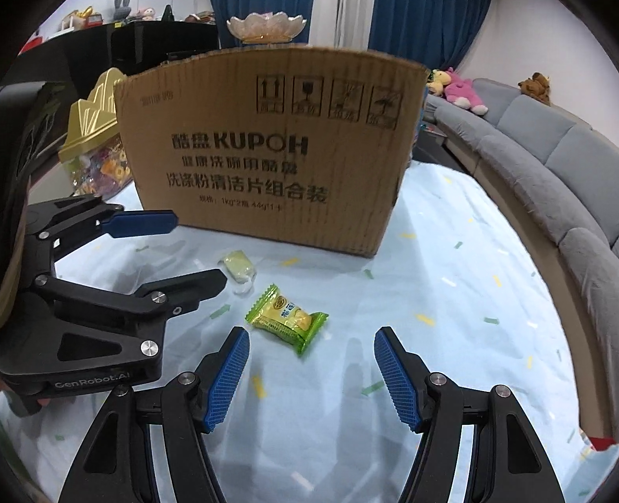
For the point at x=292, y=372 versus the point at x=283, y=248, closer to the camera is the point at x=292, y=372.
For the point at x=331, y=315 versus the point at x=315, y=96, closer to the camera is the point at x=315, y=96.
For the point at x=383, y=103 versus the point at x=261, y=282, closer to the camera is the point at x=383, y=103.
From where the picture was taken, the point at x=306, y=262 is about 19.0 centimeters away.
